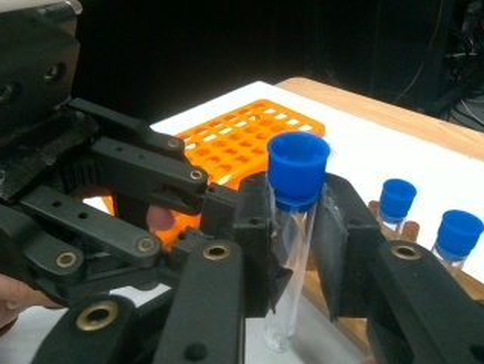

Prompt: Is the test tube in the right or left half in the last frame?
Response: Right.

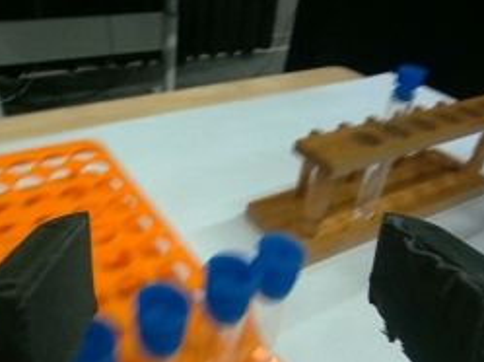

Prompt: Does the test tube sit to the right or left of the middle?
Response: Right.

